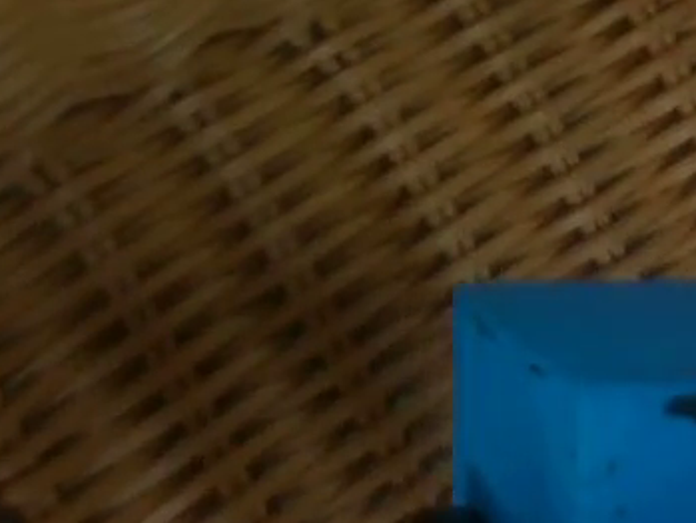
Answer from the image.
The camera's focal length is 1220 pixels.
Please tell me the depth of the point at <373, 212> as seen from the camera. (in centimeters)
18.6
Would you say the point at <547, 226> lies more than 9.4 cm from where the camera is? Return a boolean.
True
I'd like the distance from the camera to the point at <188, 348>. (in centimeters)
17.3
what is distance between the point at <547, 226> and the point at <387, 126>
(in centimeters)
3.1
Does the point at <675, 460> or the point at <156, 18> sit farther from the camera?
point at <156, 18>
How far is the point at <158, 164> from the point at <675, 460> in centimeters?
10.7
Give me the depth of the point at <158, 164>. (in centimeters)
17.4
